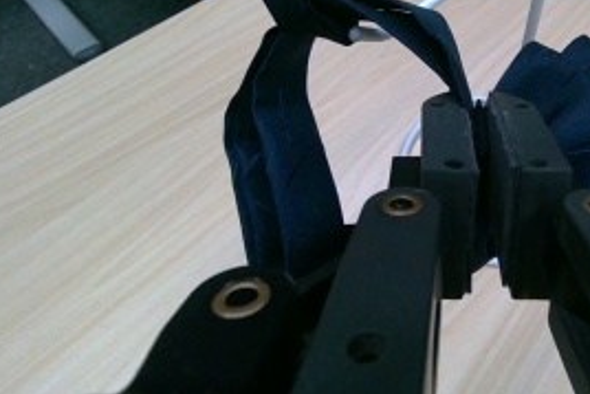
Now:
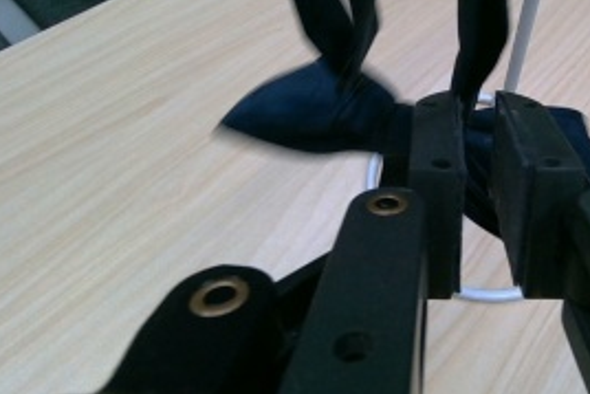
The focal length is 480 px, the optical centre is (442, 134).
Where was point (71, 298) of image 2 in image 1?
[170, 256]
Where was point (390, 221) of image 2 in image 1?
on the gripper
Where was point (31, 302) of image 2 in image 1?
[142, 259]
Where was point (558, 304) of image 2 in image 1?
hidden
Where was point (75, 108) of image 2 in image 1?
[160, 107]
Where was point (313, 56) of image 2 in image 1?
hidden
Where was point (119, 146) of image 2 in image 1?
[198, 138]
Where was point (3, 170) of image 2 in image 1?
[109, 156]
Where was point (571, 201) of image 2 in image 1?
on the gripper
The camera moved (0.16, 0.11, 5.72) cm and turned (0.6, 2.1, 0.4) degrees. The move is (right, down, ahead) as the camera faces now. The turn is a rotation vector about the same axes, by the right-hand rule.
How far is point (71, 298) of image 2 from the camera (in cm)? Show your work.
Match in image 1: (170, 256)
Lens distortion: small
With the camera's turn undone = (170, 256) rotated by (-0.6, -2.1, -0.4) degrees = (146, 266)
Disparity in x = 146 - 71 = 75 px
Pixels from centre = 146 - 442 = -296 px
Depth = (focal length · move right - pixels from centre · move ahead) / disparity = (480 · 0.16 - (-296) · 5.72) / 75 = (76.8 - (-1693.12)) / 75 = 1769.92 / 75 = 23.6 cm
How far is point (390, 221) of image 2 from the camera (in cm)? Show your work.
Match in image 1: it moves with the camera, so can't triangulate
Depth by eye ≈ 7.2 cm
